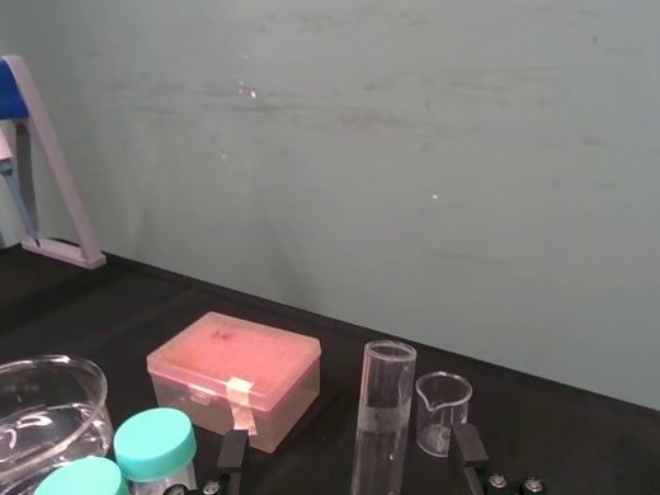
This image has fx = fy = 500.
depth difference (the surface at column 207, row 204 farther than the surface at column 548, row 424) = 24 inches.
measured distance the surface at column 39, row 194 to the surface at column 161, row 37 = 26 inches.
the surface at column 39, row 194 depth value = 51 inches.
the surface at column 100, row 414 z-depth = 10 inches.
